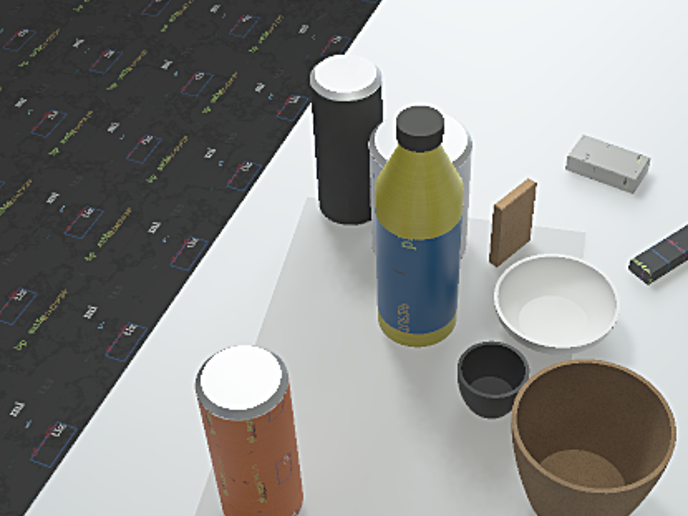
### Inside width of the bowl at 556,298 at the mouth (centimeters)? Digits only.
8.5

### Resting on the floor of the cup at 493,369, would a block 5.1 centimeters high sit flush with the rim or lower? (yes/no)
no

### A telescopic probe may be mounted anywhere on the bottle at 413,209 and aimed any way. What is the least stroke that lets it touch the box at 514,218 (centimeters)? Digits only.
4.9

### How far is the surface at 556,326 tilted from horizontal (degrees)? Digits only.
0

